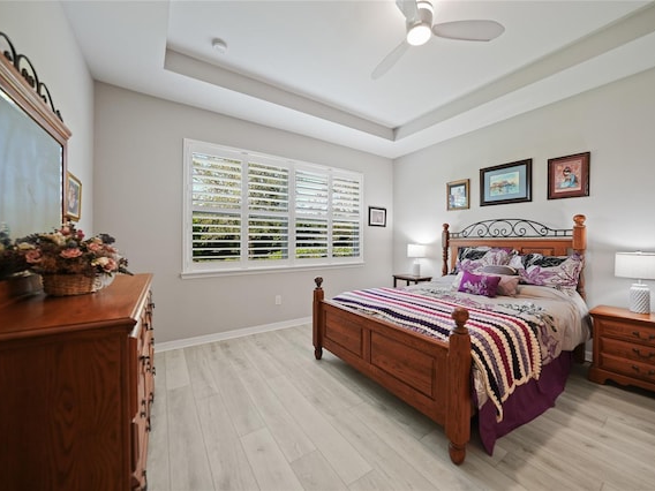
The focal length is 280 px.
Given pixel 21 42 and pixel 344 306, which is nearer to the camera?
pixel 21 42

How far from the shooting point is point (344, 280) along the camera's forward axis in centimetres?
468

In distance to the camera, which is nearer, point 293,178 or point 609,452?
point 609,452

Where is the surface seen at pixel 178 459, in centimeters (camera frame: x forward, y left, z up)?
(166, 85, -122)

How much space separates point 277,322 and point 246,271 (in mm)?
852

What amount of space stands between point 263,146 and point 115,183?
170 centimetres

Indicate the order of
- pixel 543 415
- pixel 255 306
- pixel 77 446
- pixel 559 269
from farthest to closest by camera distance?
1. pixel 255 306
2. pixel 559 269
3. pixel 543 415
4. pixel 77 446

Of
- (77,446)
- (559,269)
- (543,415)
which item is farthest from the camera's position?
(559,269)

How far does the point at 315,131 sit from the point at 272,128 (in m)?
0.59

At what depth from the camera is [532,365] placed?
1843 millimetres

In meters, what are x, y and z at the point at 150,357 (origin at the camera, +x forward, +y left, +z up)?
(1.96, 1.18, -0.75)

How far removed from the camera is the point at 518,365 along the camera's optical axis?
1747mm

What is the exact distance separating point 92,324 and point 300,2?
2.45 m

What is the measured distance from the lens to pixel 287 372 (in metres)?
2.67

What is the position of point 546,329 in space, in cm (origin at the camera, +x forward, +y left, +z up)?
(204, -163, -62)

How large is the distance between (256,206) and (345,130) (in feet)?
5.33

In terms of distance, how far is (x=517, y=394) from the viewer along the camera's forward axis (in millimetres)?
1845

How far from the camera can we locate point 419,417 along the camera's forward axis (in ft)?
6.48

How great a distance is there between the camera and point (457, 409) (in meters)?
1.52

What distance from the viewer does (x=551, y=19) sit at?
217cm

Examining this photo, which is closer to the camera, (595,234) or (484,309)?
(484,309)

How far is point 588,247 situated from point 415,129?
251 cm

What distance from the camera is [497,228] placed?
3.62 meters
